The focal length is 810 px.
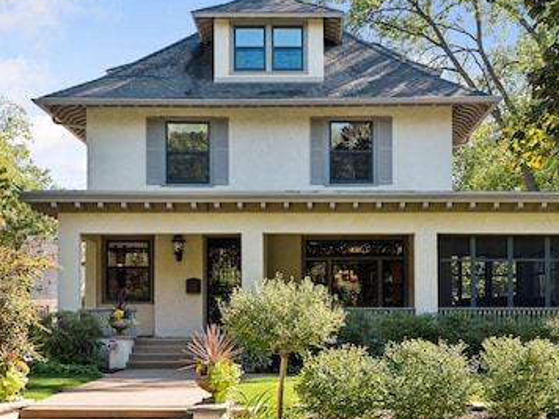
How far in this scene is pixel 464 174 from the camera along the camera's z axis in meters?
35.0

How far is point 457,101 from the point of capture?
20031mm

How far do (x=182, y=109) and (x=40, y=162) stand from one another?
70.7 feet

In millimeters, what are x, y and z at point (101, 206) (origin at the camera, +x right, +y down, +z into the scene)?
(-4103, -78, 18939)

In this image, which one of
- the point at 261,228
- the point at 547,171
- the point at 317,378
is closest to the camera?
the point at 317,378

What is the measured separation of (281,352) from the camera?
11.4 meters

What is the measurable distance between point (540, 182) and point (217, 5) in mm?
14770

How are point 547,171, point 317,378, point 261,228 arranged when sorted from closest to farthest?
1. point 317,378
2. point 261,228
3. point 547,171

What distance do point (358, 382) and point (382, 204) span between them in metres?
8.16

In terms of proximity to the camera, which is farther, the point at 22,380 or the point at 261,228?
the point at 261,228

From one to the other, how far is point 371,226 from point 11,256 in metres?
9.32

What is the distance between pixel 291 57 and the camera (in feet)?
70.3

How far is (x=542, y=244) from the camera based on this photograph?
779 inches

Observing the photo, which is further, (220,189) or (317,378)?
(220,189)

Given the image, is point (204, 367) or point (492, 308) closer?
point (204, 367)

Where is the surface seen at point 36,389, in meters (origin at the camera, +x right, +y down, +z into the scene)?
(-4.23, 3.15, 14.47)

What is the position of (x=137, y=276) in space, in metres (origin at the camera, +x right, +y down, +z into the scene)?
(-3.71, 1.76, 21.48)

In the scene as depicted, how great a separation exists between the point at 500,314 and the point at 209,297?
740 centimetres

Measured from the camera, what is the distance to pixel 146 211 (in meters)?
19.0

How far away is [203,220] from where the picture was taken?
1901 cm

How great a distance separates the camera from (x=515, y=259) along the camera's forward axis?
19.4 m

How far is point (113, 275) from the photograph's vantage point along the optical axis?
70.7 feet

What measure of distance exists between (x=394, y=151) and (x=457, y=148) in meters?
6.13
